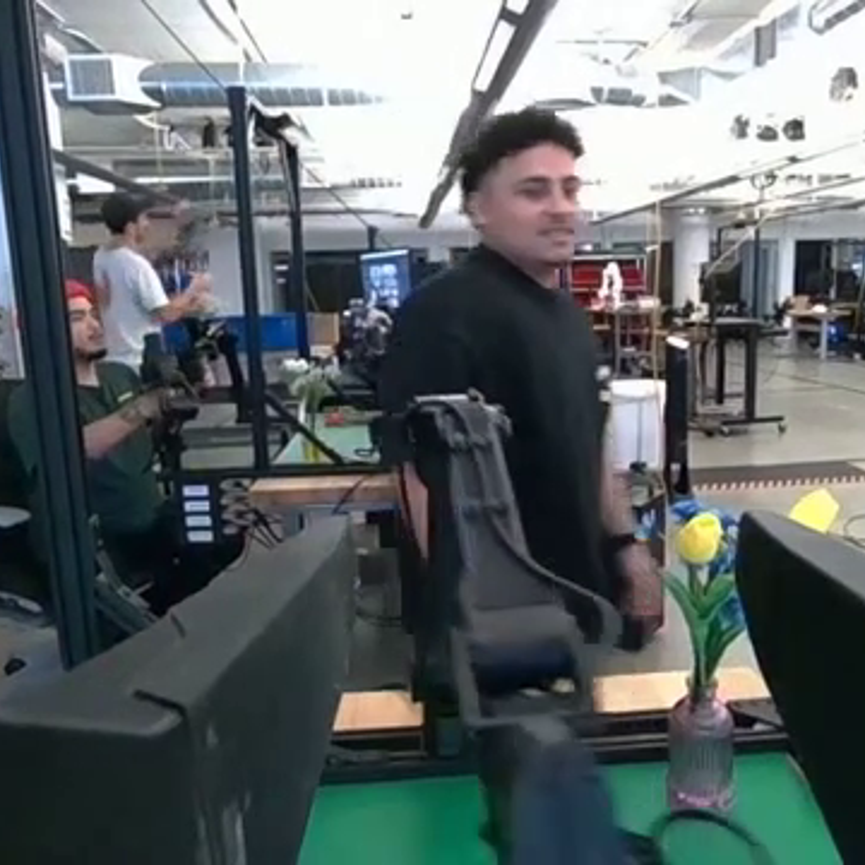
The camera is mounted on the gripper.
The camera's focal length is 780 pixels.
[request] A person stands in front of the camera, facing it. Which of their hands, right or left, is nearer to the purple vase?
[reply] Left.
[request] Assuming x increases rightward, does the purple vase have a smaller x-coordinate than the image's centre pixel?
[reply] No.
